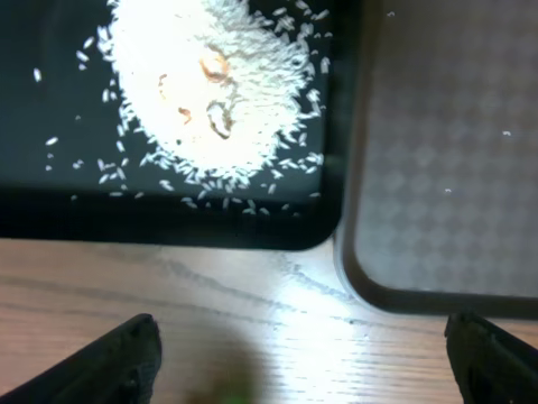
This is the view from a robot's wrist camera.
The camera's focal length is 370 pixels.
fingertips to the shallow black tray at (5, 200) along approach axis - 0.13 m.
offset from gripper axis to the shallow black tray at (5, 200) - 0.19 m to the left and 0.03 m down.
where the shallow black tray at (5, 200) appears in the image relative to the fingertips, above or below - Above.
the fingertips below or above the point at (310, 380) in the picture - Above.
